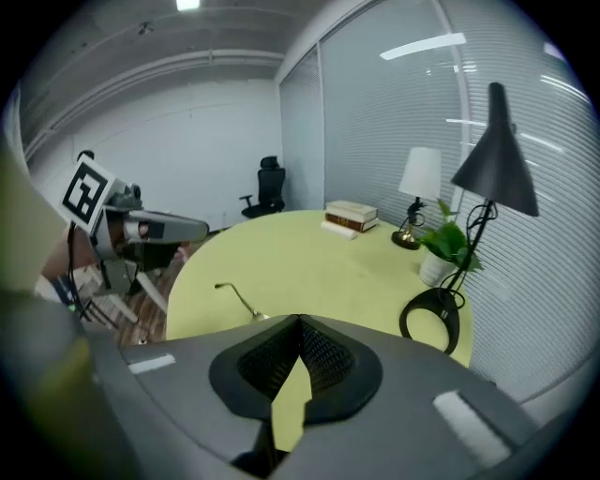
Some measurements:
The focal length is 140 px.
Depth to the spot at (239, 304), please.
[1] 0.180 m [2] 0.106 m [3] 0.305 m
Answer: 3
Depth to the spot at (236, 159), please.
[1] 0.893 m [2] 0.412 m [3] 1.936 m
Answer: 3
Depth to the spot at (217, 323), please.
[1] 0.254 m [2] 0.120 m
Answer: 1
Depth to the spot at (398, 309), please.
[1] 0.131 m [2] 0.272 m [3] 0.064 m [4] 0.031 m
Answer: 2
